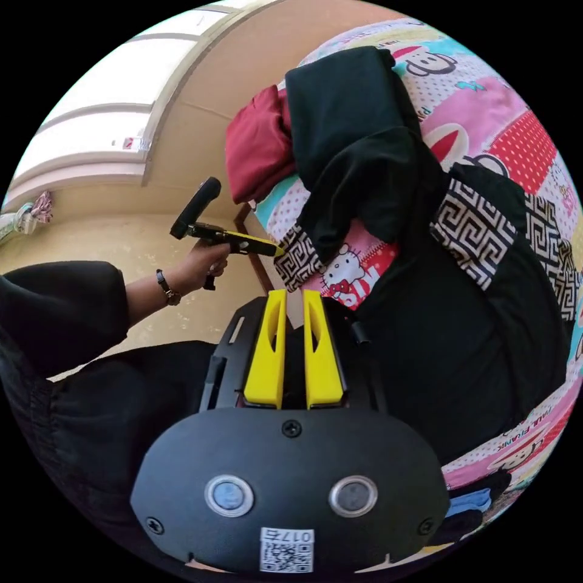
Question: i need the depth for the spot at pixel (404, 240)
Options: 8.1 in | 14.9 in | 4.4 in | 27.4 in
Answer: 8.1 in

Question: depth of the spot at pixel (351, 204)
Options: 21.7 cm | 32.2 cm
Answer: 21.7 cm

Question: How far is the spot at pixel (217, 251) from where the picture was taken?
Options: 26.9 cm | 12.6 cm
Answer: 26.9 cm

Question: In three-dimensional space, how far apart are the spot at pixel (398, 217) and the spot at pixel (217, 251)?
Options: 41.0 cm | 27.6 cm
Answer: 27.6 cm

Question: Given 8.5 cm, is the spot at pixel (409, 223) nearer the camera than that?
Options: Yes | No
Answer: No

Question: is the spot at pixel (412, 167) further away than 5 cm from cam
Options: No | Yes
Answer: Yes

